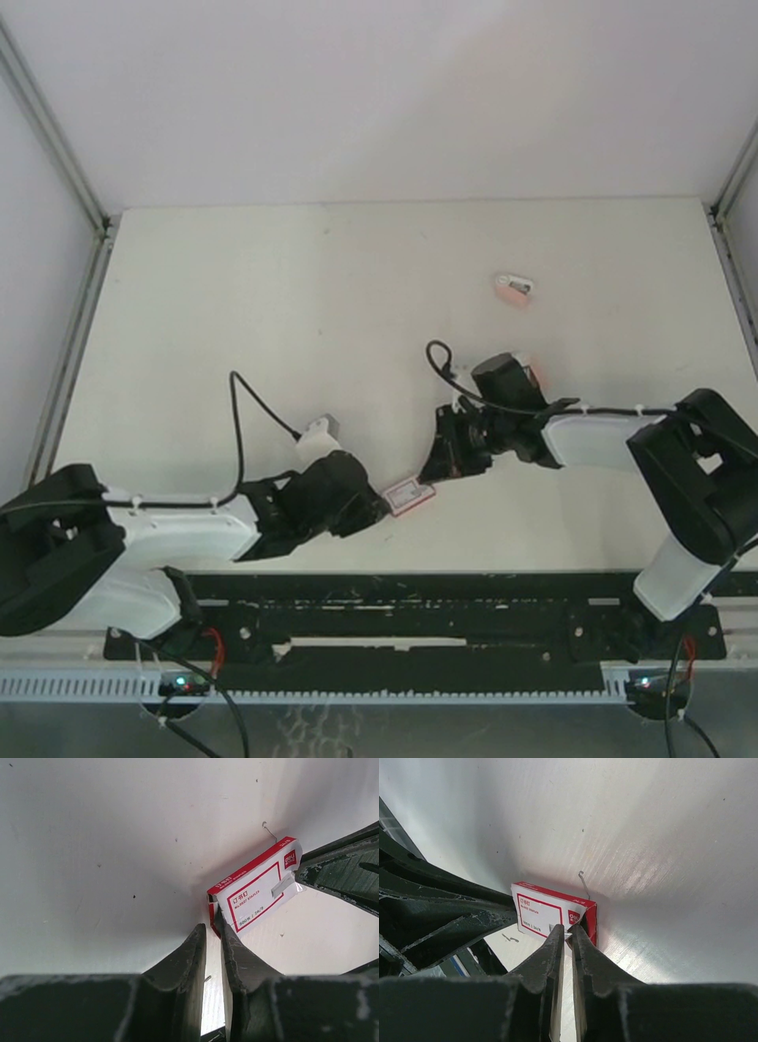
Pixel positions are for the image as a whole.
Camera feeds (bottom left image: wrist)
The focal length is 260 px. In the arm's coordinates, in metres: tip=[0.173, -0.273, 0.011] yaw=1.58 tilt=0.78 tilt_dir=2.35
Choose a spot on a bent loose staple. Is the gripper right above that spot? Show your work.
Bent loose staple: at (268, 829)
Where the gripper would land: (206, 926)
Error right in the picture ~ 0.047 m
Error up in the picture ~ 0.054 m
Picture right, in the arm's axes = (cos(yaw), sin(yaw)) = (cos(1.58), sin(1.58)) = (-0.009, 1.000)
Picture up, in the arm's axes = (-sin(yaw), cos(yaw)) = (-1.000, -0.009)
Move = error right * picture right + error up * picture up = 0.047 * (-0.009, 1.000) + 0.054 * (-1.000, -0.009) = (-0.054, 0.047) m
Goal = tip + move = (0.173, -0.273) + (-0.054, 0.047) = (0.119, -0.226) m
Distance to move = sqrt((-0.054)**2 + 0.047**2) = 0.072 m
Lined up (within 0.02 m)? 0.072 >= 0.02, so no
